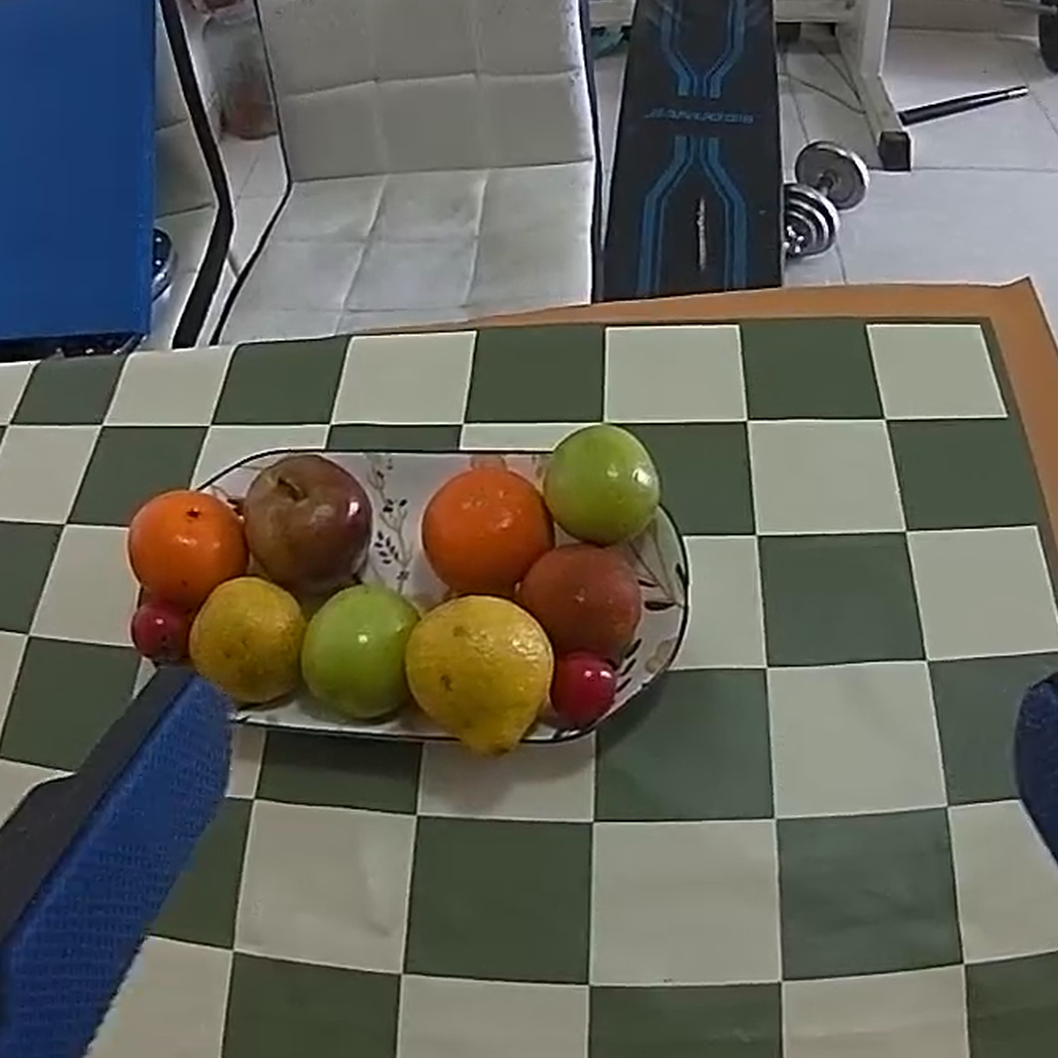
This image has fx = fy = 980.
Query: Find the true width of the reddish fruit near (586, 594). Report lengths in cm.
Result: I'd estimate 5.3 centimetres.
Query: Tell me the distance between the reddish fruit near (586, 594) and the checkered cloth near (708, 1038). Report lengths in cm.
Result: Close to 19.8 centimetres.
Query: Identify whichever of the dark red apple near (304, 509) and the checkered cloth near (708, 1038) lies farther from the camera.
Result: The dark red apple, it's more distant.
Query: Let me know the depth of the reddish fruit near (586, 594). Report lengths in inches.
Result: Roughly 16.1 inches.
